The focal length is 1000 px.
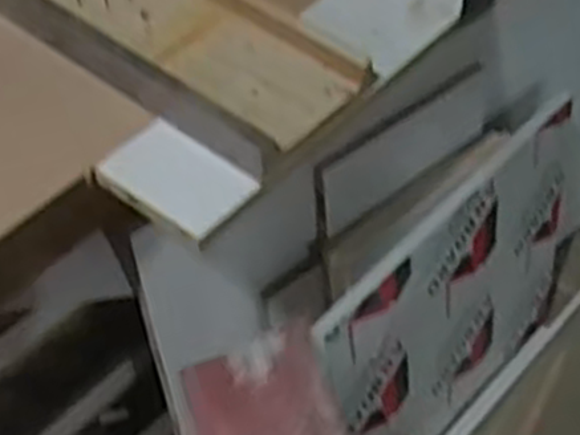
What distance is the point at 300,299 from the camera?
4.353ft

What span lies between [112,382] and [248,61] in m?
0.605

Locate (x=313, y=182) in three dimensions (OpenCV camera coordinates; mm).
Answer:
(30, -42, 1234)

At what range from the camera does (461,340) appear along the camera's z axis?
1572 mm

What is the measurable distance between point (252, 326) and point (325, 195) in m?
0.193

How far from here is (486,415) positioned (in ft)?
5.696

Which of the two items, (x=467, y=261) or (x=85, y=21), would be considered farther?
(x=467, y=261)

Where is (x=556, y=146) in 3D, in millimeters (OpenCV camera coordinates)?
(419, -111, 1559)

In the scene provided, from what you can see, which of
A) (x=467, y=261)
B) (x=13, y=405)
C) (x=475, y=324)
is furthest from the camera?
(x=475, y=324)

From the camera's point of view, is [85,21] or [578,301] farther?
[578,301]

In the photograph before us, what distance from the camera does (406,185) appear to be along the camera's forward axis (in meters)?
1.348

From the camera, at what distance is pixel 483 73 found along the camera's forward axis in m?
1.393

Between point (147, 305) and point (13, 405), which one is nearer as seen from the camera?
point (147, 305)

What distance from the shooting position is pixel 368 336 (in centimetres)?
127.9

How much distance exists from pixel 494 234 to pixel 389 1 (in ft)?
1.789

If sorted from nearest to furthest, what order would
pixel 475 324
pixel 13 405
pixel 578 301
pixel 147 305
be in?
pixel 147 305, pixel 13 405, pixel 475 324, pixel 578 301

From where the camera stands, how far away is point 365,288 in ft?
4.069

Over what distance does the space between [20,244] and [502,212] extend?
0.743m

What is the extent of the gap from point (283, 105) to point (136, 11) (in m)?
0.184

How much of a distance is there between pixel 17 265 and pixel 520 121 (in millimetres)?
820

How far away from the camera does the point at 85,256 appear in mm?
1102

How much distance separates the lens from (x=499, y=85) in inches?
57.84

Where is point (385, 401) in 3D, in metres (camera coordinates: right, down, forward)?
(0.137, 0.263, 1.406)
